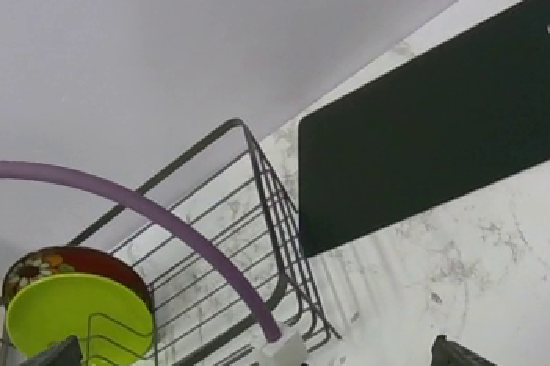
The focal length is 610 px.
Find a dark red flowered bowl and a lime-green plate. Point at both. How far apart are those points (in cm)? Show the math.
Dark red flowered bowl: pixel (50, 261), depth ≈ 62.0 cm
Lime-green plate: pixel (93, 308), depth ≈ 62.8 cm
Difference across the image ≈ 6.3 cm
Depth difference = 62.8 − 62.0 = 0.8 cm
Distance = √(difference across the image² + depth difference²) = √(6.3² + 0.8²) = 6.4 cm
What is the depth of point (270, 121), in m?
0.75
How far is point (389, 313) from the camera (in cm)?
51.1
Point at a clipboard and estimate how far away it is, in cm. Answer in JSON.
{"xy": [524, 89], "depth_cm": 54.6}
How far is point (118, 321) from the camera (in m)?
0.64
